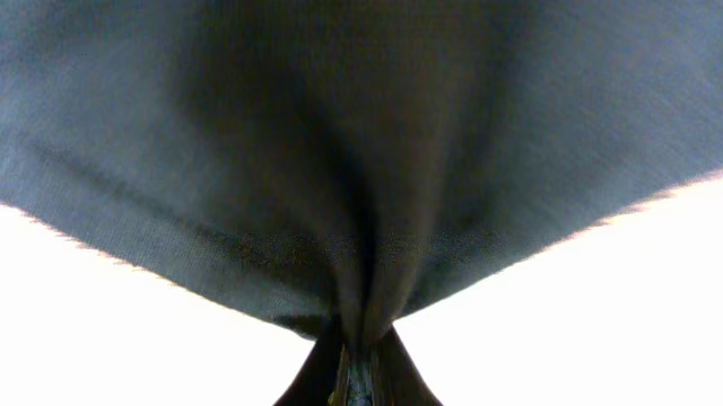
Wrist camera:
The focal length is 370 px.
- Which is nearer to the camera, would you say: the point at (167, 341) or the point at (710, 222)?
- The point at (710, 222)
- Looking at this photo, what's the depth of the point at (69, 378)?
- 0.112 m
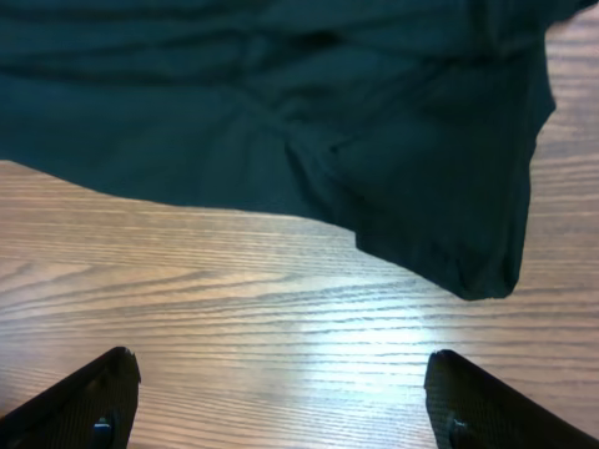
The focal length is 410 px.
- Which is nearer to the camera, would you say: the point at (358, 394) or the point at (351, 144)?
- The point at (351, 144)
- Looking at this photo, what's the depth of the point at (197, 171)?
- 0.284 m
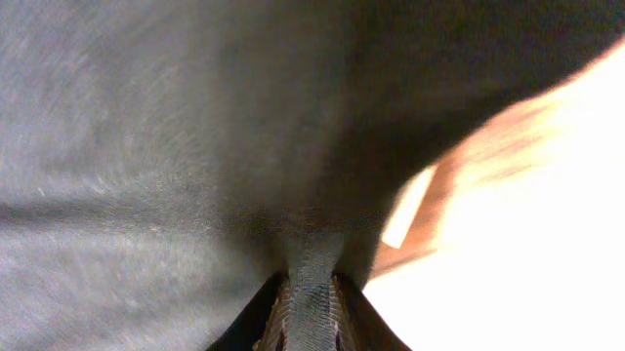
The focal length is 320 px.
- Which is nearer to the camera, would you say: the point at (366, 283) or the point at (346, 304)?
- The point at (346, 304)
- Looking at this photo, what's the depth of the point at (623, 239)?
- 0.089 m
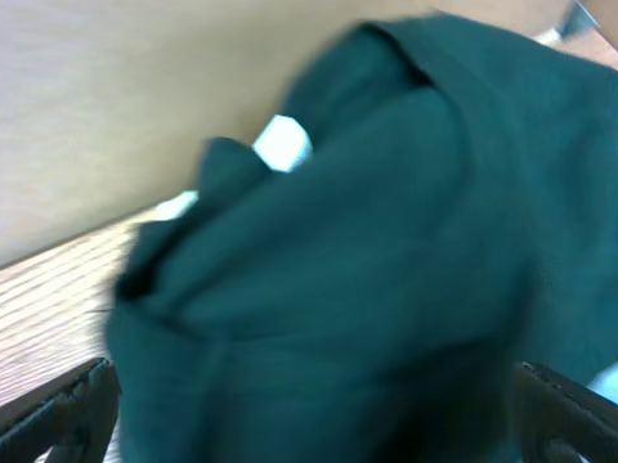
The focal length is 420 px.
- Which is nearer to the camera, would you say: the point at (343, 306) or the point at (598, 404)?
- The point at (598, 404)
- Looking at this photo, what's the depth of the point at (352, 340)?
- 0.176 m
